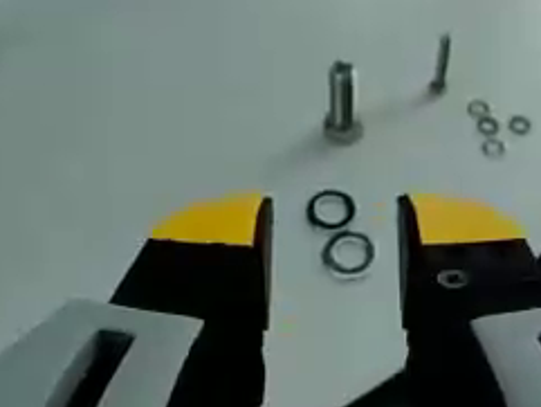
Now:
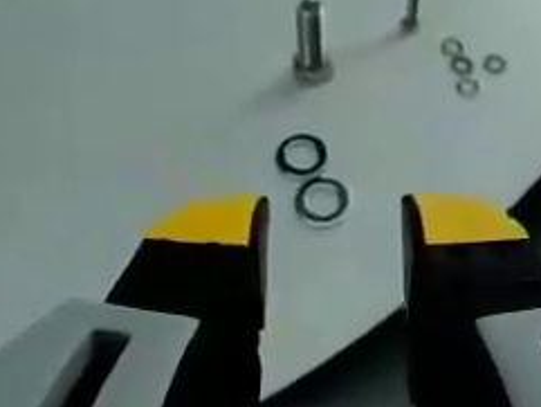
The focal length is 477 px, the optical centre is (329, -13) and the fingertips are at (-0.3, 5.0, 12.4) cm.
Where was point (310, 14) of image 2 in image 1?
[343, 76]
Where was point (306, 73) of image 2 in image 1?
[336, 132]
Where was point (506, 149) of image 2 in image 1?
[528, 205]
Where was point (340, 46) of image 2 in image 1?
[370, 106]
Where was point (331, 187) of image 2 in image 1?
[359, 241]
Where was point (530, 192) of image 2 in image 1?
out of view
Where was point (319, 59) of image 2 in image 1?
[350, 119]
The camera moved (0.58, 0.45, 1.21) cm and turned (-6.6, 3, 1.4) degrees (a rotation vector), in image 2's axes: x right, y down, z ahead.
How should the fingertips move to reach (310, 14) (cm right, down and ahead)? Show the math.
Match in image 1: (343, 76)
Lens distortion: small
With the camera's turn undone = (343, 76) rotated by (6.6, -3, -1.4) degrees = (319, 20)
Parallax in x = 319 - 310 = 9 px, too small to triangulate
Depth by eye ≈ 32.7 cm
Right of the camera = (x - centre x) * depth / focal length = (310 - 329) * 32.7 / 477 = -1.3 cm
Down from the camera = (y - centre y) * depth / focal length = (14 - (-13)) * 32.7 / 477 = 1.9 cm
From the fingertips = (right, down, depth) - fingertips = (-1.3, 1.9, 32.7) - (-0.3, 5.0, 12.4) = (-1.0, -3.1, 20.3) cm
Is that point where the fingertips would close? no
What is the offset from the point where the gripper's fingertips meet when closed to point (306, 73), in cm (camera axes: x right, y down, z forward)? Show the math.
Match in image 1: (336, 132)
Lens distortion: small
With the camera's turn undone = (336, 132) rotated by (6.6, -3, -1.4) degrees = (314, 74)
Parallax in x = 314 - 306 = 8 px, too small to triangulate
Depth by eye ≈ 35.9 cm
Right of the camera = (x - centre x) * depth / focal length = (306 - 329) * 35.9 / 477 = -1.7 cm
Down from the camera = (y - centre y) * depth / focal length = (73 - (-13)) * 35.9 / 477 = 6.5 cm
From the fingertips = (right, down, depth) - fingertips = (-1.7, 6.5, 35.9) - (-0.3, 5.0, 12.4) = (-1.4, 1.5, 23.5) cm
Is that point where the fingertips would close? no
